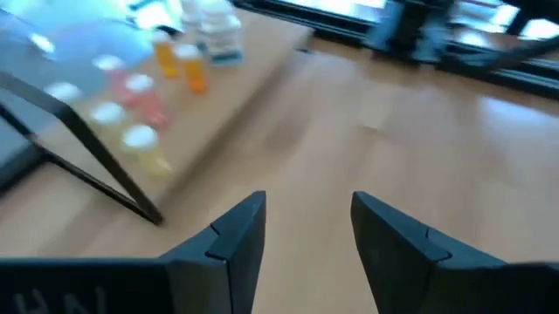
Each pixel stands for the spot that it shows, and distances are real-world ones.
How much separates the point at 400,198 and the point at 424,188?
3.8 cm

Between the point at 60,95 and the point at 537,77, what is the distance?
70.8 cm

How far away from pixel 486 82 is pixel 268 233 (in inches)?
18.87

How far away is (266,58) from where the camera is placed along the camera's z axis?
467mm

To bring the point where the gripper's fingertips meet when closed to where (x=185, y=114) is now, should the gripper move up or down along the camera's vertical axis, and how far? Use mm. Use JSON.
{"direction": "up", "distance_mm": 81}

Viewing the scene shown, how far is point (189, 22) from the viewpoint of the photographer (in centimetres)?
42.6

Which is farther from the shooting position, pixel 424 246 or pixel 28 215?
pixel 28 215

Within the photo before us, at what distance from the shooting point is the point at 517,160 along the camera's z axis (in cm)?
39.2

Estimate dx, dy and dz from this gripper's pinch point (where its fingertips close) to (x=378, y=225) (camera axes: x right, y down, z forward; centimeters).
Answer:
(1.8, 0.0, -2.7)

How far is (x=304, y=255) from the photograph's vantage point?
310 millimetres

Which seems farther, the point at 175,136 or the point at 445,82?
the point at 445,82

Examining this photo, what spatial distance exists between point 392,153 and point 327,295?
0.720ft

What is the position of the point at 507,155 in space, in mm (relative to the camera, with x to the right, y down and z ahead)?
(322, -5, 397)

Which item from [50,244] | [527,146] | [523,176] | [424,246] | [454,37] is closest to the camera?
[424,246]

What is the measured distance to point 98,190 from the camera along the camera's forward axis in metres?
0.365

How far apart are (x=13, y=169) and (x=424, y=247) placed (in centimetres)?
47.6

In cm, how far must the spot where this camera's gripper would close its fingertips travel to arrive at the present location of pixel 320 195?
25.4

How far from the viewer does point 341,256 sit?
0.309 metres

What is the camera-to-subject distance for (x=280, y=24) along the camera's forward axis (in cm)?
54.8

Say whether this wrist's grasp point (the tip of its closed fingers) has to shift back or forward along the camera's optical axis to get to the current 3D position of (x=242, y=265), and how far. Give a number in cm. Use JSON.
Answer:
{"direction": "back", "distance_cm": 3.3}

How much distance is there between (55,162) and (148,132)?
207mm

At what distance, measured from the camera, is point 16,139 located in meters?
0.371

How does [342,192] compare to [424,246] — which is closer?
[424,246]

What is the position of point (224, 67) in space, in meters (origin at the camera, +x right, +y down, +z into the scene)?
(-0.091, -0.148, 0.455)

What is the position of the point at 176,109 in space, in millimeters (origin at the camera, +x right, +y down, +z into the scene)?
(-147, -70, 395)

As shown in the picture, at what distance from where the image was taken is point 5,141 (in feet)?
1.211

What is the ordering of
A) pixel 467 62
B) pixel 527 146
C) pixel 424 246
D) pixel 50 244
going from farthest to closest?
pixel 467 62 > pixel 527 146 > pixel 50 244 > pixel 424 246
